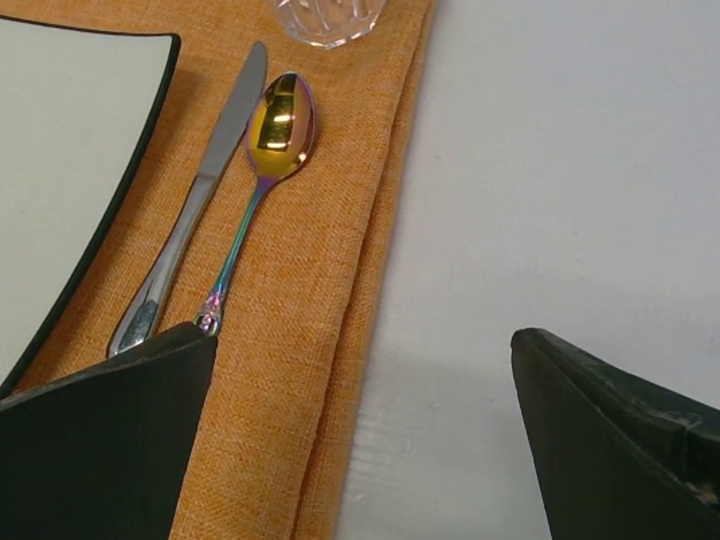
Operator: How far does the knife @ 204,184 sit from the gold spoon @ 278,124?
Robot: The distance is about 0.046 m.
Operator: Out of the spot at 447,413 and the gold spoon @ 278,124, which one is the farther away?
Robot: Farther: the gold spoon @ 278,124
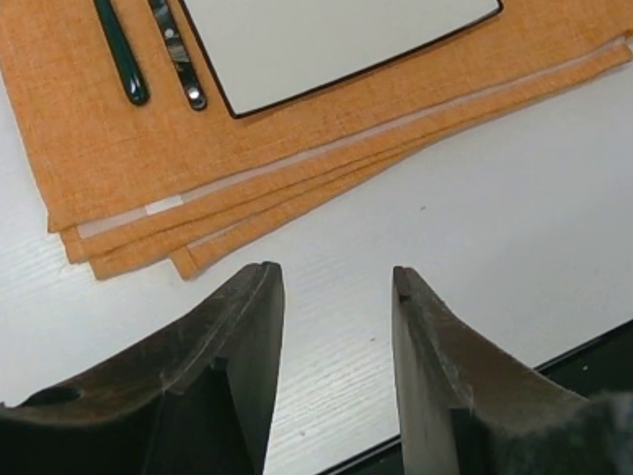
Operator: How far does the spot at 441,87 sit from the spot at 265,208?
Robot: The distance is about 0.158 m.
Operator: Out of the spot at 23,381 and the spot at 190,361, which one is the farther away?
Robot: Farther: the spot at 23,381
